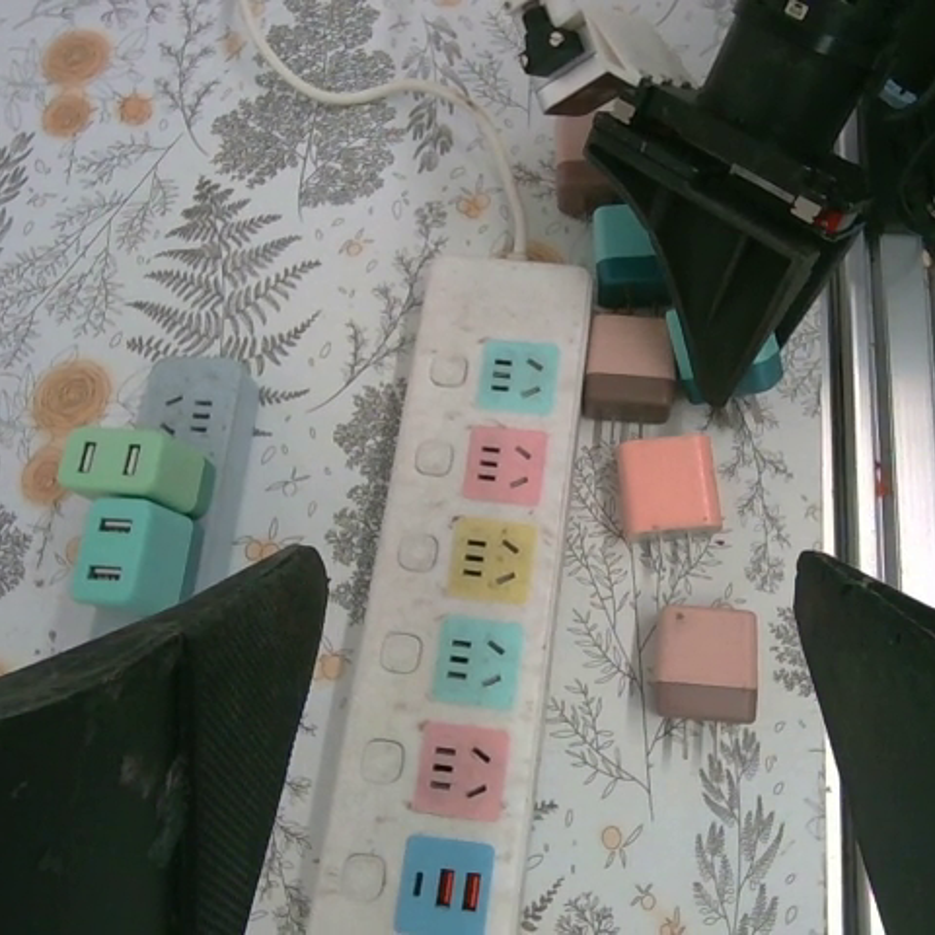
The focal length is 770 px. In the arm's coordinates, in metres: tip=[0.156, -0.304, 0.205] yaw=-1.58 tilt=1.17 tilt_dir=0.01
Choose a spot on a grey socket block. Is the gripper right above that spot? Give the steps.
Grey socket block: pixel (209, 400)
Where the gripper would land: (579, 643)
Gap right in the image ~ -0.167 m
Gap up in the image ~ 0.106 m
Image right, in the arm's axes = (cos(yaw), sin(yaw)) = (cos(-1.58), sin(-1.58)) = (-0.009, -1.000)
Image up, in the arm's axes = (-sin(yaw), cos(yaw)) = (1.000, -0.009)
Move = gap right * image right + gap up * image up = -0.167 * (-0.009, -1.000) + 0.106 * (1.000, -0.009) = (0.108, 0.166) m
Target = tip + move = (0.156, -0.304) + (0.108, 0.166) = (0.264, -0.138) m
Distance to move = sqrt(0.108**2 + 0.166**2) = 0.198 m
Lined up (within 0.02 m)? 0.198 >= 0.02, so no
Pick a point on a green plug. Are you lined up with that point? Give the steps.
Green plug: pixel (131, 470)
Where the gripper would land: (579, 643)
Gap right in the image ~ -0.170 m
Gap up in the image ~ 0.059 m
Image right, in the arm's axes = (cos(yaw), sin(yaw)) = (cos(-1.58), sin(-1.58)) = (-0.009, -1.000)
Image up, in the arm's axes = (-sin(yaw), cos(yaw)) = (1.000, -0.009)
Move = gap right * image right + gap up * image up = -0.170 * (-0.009, -1.000) + 0.059 * (1.000, -0.009) = (0.061, 0.169) m
Target = tip + move = (0.156, -0.304) + (0.061, 0.169) = (0.217, -0.135) m
Distance to move = sqrt(0.061**2 + 0.169**2) = 0.180 m
Lined up (within 0.02 m)? 0.180 >= 0.02, so no
